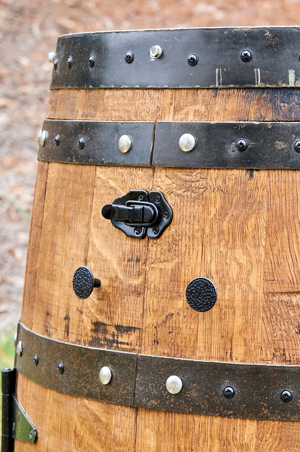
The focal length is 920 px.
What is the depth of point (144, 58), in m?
0.913
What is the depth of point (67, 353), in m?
0.943
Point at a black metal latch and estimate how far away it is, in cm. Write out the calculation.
Pixel: (140, 213)
Edge pixels: (102, 211), (172, 215)
Apparent size = √((172 − 102)² + (215 − 211)²) = 70 px
Actual size ≈ 6.9 cm
Depth = focal length × actual size / apparent size = 920 × 6.9 / 70 = 90.7 cm
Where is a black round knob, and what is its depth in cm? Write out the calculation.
Pixel: (84, 282)
Edge pixels: (84, 266), (84, 299)
Apparent size = 299 − 266 = 33 px
Actual size ≈ 3.3 cm
Depth = focal length × actual size / apparent size = 920 × 3.3 / 33 = 92.0 cm
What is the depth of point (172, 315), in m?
0.892
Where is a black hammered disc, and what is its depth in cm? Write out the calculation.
Pixel: (201, 294)
Edge pixels: (198, 277), (204, 312)
Apparent size = √((204 − 198)² + (312 − 277)²) = 36 px
Actual size ≈ 3.3 cm
Depth = focal length × actual size / apparent size = 920 × 3.3 / 36 = 84.3 cm
